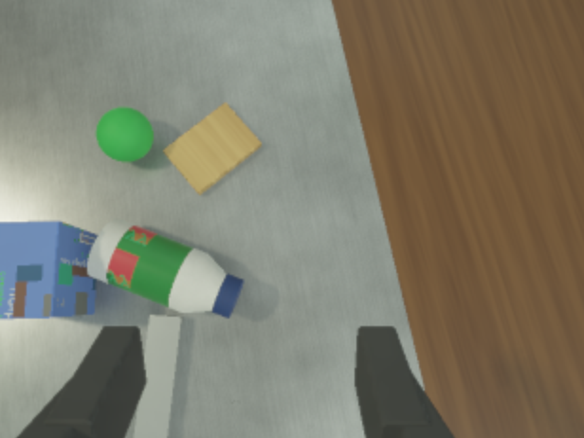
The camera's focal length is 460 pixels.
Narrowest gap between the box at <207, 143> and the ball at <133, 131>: 0.9 cm
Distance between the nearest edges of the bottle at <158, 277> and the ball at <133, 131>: 4.6 cm
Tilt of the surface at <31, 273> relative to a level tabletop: 0 deg
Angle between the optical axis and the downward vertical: 10 deg
